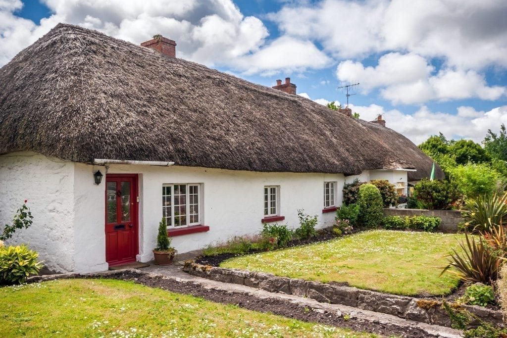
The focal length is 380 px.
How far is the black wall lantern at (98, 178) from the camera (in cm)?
814.1
